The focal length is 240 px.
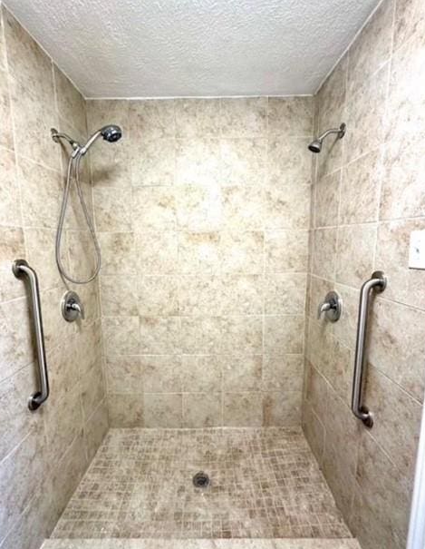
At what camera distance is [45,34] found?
998 millimetres

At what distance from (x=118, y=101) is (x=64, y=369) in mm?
1552

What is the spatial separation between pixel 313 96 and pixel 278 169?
1.48 feet

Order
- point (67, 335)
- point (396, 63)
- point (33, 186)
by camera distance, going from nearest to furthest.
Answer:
point (396, 63)
point (33, 186)
point (67, 335)

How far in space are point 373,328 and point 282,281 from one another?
0.70 m

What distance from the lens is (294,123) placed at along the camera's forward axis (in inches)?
57.6

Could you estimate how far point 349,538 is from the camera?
106cm

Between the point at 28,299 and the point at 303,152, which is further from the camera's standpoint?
the point at 303,152

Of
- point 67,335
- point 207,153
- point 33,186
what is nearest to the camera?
point 33,186

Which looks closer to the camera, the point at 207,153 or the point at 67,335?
the point at 67,335

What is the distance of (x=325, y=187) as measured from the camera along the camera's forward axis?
133 cm

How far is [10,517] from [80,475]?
1.67ft

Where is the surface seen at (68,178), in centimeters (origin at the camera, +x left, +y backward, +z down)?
(71, -118, -47)

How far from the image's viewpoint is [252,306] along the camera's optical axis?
1.61 m

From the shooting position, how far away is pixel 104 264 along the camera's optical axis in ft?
5.12

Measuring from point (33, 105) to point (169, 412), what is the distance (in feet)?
6.19

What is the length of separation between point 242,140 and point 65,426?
6.10ft

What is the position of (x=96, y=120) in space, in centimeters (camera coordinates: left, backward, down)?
(71, -146, -94)

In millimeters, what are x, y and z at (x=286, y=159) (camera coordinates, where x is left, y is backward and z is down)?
(-456, -1489, -707)

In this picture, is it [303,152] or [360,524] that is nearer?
[360,524]

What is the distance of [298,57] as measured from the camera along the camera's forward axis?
3.75 feet

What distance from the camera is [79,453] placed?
1.33m

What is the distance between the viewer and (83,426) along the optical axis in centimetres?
138
